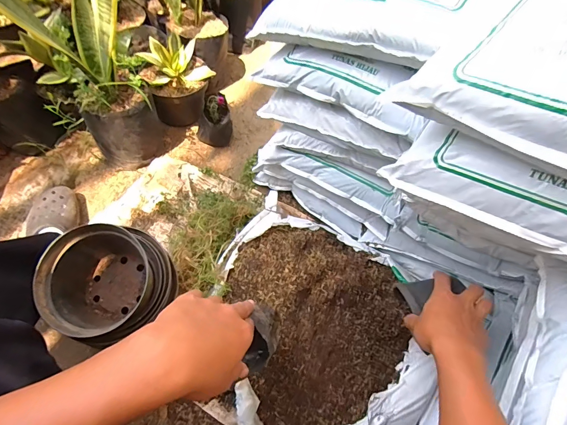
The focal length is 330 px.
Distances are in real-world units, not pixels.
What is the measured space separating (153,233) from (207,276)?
20.3cm

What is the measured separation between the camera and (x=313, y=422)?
0.556 m

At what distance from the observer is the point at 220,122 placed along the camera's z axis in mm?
859

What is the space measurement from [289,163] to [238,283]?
275mm

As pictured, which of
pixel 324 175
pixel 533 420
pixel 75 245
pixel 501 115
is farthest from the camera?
pixel 324 175

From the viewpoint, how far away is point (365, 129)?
562 millimetres

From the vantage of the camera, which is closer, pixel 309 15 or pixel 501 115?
pixel 501 115

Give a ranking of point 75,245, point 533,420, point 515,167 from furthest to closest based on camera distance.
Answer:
point 75,245 → point 533,420 → point 515,167

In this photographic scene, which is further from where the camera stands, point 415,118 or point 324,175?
point 324,175

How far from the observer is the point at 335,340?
1.993 feet

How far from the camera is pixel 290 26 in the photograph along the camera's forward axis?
1.663 feet

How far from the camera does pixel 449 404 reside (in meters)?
0.365

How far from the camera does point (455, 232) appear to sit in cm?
60.1

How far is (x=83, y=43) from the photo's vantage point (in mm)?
671

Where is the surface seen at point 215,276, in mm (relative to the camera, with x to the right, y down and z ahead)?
(-128, 120, 611)

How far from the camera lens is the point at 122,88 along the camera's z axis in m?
0.708

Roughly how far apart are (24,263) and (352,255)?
593 mm

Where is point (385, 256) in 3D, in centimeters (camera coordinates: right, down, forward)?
(21.9, 9.6, 75.0)

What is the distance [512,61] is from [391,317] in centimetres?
47.3

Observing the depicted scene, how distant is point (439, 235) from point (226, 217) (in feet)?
1.387

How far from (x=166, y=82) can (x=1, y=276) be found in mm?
588

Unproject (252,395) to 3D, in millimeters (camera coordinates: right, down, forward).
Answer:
(-52, 300, 541)

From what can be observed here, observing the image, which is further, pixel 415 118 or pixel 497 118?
pixel 415 118
